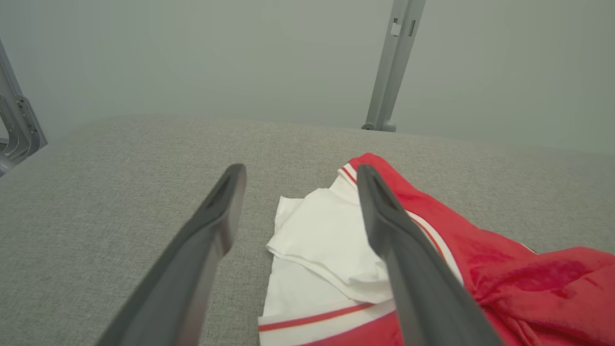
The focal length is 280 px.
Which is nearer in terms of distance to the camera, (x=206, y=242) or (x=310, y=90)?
(x=206, y=242)

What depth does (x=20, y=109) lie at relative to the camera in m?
0.720

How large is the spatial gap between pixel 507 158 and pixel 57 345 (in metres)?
0.538

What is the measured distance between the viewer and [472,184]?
34.2 centimetres

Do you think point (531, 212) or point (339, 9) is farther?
point (339, 9)

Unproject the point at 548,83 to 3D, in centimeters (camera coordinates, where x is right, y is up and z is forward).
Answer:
(61.6, 22.9, 70.6)

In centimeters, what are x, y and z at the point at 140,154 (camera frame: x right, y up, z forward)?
(-20.5, 2.3, 32.9)

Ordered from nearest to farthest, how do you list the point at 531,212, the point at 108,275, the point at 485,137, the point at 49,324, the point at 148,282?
the point at 148,282 < the point at 49,324 < the point at 108,275 < the point at 531,212 < the point at 485,137

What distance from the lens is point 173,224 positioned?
0.812 feet

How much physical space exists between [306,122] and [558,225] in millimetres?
567

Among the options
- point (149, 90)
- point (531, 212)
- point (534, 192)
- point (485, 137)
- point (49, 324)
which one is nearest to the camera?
point (49, 324)

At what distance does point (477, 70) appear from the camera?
691 millimetres

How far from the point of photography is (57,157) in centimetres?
32.1

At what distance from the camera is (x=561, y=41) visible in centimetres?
64.5

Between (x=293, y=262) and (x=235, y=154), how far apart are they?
0.581 ft

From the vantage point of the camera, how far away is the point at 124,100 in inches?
28.22

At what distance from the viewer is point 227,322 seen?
190 millimetres

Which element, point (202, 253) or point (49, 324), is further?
point (49, 324)

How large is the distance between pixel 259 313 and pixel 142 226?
13.2 cm

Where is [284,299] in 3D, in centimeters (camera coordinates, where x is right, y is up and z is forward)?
(-1.5, -8.4, 18.9)

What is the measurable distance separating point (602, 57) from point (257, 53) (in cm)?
84.7

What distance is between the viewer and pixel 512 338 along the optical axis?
188 millimetres

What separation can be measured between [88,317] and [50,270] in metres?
0.059
